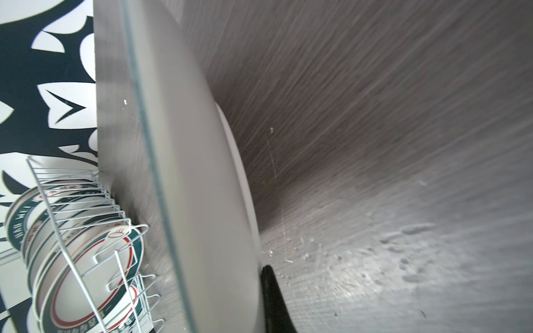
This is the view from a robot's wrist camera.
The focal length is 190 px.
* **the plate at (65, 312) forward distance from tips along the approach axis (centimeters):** 10.4
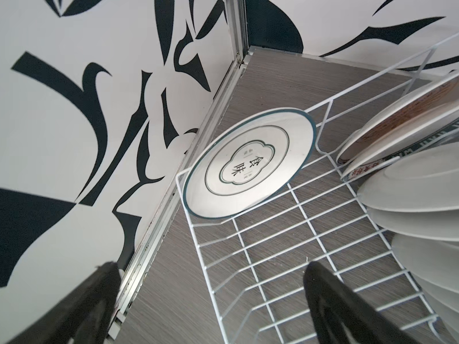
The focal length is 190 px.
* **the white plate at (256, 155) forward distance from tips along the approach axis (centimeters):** 17.6
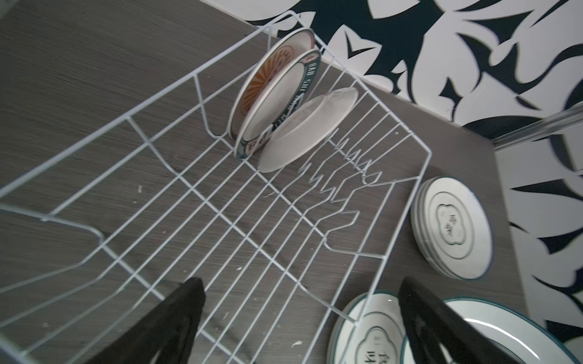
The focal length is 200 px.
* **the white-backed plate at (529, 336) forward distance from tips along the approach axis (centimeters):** 9.5
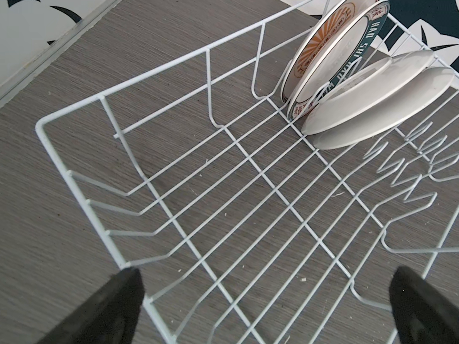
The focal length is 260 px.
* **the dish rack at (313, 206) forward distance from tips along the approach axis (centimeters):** 20.5
